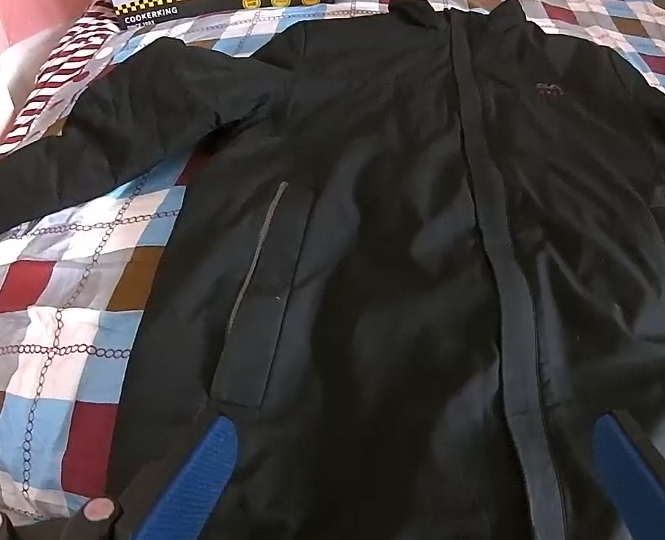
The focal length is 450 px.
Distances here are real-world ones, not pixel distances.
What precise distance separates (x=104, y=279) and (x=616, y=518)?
411 millimetres

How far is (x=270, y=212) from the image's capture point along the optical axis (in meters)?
0.340

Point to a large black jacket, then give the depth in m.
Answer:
(419,236), 0.311 m

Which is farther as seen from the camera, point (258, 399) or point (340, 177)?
point (340, 177)

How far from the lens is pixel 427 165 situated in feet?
1.207

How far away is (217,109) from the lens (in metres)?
0.412

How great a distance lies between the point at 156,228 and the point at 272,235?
0.136m

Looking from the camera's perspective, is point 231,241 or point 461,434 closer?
point 461,434

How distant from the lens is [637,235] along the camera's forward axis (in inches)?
11.64

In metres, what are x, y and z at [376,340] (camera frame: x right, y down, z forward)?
(0.026, 0.043, 0.270)

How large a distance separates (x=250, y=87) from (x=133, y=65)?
0.532 ft

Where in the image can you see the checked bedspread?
[25, 338]

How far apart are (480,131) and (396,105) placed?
0.296 ft

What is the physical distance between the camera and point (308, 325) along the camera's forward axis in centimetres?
29.0

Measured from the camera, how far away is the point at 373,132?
405mm

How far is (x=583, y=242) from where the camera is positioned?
29.6 cm

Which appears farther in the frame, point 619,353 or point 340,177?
point 340,177

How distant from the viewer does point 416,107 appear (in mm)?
433

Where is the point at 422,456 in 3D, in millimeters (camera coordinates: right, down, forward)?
(44, 95, 211)
